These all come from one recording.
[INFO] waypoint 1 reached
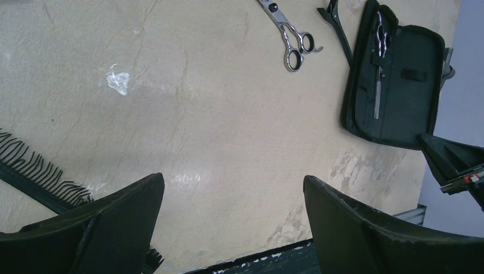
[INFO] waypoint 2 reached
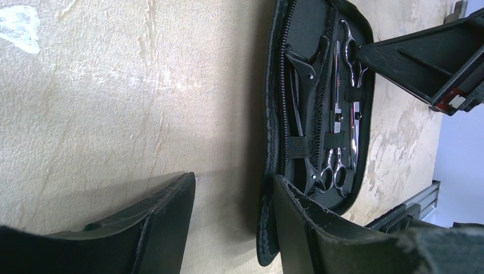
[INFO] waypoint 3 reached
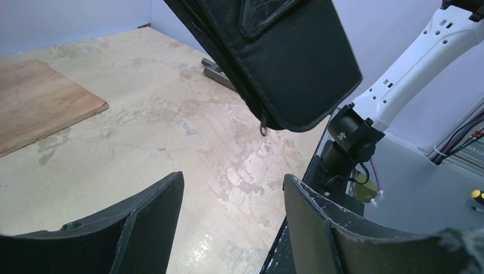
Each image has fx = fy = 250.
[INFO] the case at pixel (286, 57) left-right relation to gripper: right
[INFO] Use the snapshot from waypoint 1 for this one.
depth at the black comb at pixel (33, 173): 0.164 metres
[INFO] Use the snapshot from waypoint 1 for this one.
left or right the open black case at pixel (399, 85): right
